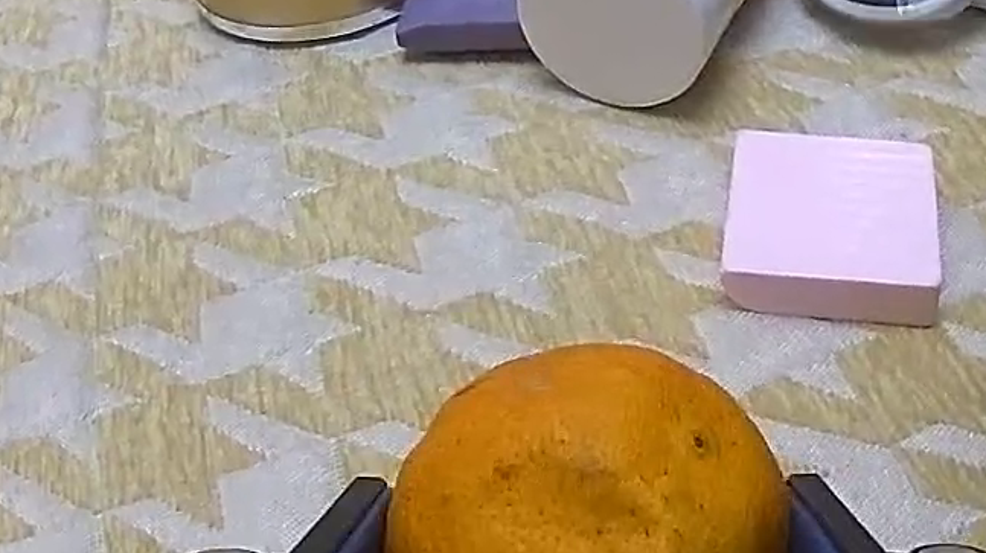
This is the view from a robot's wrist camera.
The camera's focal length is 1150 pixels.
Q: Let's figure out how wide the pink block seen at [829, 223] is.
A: 4.1 cm
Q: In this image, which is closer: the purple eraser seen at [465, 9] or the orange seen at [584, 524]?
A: The orange
